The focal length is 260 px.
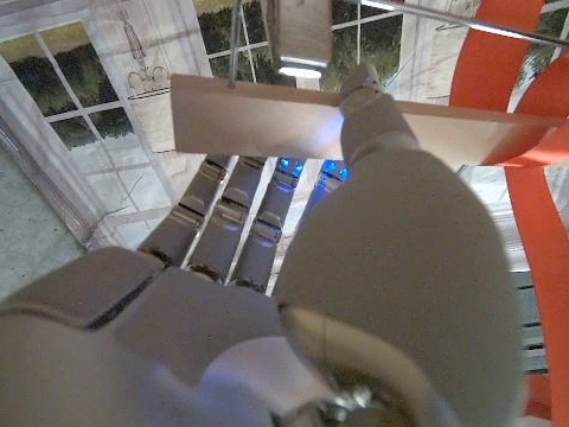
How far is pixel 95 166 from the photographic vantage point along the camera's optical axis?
0.587 metres

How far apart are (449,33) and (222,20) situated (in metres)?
0.390

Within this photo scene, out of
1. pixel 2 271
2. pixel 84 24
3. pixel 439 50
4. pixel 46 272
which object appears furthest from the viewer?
pixel 46 272

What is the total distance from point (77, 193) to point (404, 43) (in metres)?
0.769

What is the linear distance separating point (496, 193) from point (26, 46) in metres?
1.016

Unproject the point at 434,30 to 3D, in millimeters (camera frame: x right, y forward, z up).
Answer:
(256, 474, 290)

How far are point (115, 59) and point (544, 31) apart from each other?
0.752m

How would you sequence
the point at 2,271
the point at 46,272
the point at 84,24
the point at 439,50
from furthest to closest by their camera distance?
the point at 46,272, the point at 2,271, the point at 439,50, the point at 84,24

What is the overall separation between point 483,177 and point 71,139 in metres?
0.924

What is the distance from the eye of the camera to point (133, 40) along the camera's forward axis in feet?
1.486

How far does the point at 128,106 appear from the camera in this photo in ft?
1.682

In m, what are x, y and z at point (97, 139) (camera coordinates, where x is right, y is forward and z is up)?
(-0.400, 0.551, 0.146)

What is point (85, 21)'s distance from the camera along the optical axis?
1.426 ft

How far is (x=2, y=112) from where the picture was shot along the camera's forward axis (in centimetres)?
50.2

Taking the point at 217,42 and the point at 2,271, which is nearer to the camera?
the point at 217,42

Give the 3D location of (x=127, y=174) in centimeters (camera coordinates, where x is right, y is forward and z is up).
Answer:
(-36.5, 59.9, 8.2)

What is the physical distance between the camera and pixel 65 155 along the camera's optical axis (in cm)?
56.7

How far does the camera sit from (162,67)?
1.566 ft

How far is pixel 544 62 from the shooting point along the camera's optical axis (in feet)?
1.679

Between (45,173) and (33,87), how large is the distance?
18.6cm

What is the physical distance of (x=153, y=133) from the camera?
545 mm

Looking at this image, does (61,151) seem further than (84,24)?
Yes

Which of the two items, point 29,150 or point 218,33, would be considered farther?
point 29,150
